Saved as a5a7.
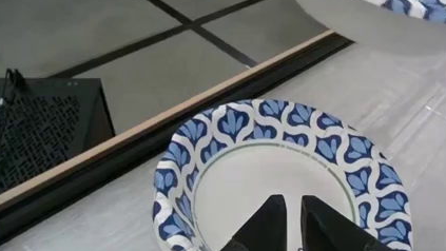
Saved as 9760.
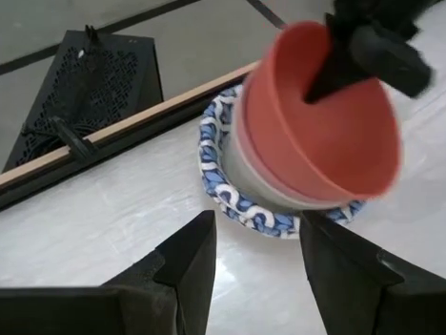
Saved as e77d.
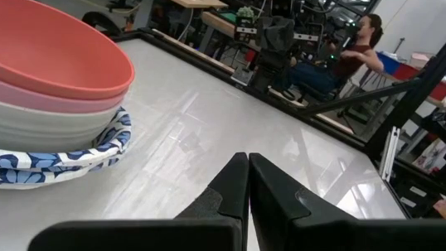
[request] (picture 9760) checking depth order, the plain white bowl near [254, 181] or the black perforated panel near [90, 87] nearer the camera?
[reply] plain white bowl
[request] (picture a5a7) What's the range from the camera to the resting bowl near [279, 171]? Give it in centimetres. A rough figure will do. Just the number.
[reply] 30
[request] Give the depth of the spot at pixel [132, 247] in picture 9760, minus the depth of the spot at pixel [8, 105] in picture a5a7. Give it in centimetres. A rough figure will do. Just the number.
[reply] -43
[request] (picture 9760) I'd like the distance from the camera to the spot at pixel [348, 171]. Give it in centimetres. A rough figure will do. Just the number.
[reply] 29
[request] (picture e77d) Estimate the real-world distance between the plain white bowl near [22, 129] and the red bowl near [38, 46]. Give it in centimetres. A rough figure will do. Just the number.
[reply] 12
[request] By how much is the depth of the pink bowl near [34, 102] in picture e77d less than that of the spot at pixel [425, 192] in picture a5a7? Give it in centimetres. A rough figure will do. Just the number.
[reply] 11
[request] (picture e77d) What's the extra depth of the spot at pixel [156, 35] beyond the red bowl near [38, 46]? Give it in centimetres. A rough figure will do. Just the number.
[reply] 53
